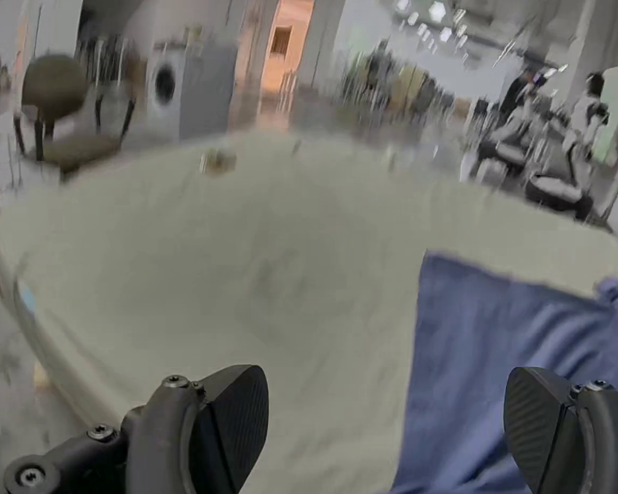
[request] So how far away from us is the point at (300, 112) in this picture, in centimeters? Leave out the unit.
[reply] 470.5
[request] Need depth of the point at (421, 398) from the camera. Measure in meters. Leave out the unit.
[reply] 0.288
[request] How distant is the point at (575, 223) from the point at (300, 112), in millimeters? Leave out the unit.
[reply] 4556
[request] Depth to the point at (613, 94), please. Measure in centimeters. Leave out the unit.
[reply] 219.8
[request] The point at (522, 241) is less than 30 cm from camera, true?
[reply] No
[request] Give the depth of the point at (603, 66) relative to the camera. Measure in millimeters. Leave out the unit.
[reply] 3060
